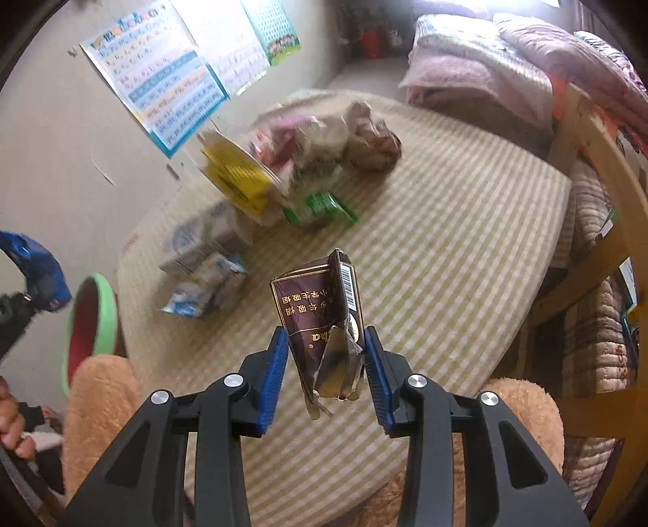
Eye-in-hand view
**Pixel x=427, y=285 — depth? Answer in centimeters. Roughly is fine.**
18 centimeters.

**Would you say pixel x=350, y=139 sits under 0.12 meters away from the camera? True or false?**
False.

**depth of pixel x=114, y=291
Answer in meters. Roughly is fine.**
0.31 meters.

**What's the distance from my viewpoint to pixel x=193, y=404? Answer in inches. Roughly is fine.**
3 inches.

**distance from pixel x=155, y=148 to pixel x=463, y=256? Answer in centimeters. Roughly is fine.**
85 centimeters.

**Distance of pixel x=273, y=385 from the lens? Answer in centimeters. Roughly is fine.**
8 centimeters.

